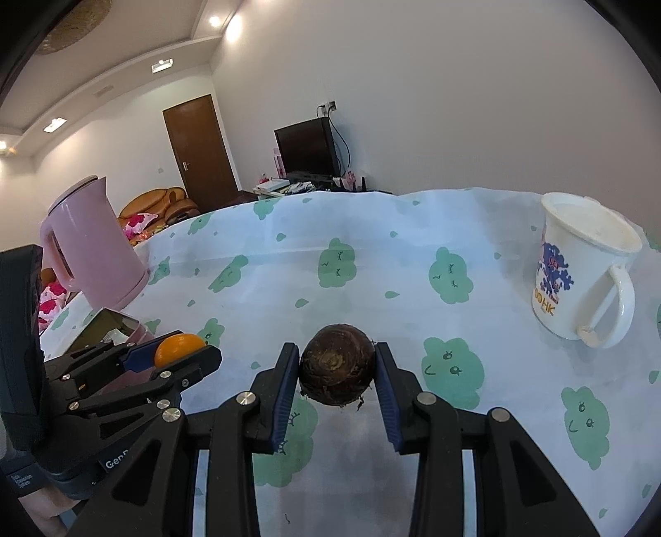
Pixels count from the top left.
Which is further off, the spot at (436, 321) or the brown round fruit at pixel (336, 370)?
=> The spot at (436, 321).
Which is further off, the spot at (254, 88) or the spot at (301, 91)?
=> The spot at (254, 88).
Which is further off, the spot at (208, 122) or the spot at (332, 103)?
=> The spot at (208, 122).
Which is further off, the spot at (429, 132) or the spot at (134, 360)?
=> The spot at (429, 132).
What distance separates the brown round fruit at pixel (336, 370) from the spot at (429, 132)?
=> 1.33 m.
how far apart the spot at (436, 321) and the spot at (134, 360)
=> 0.23 m.
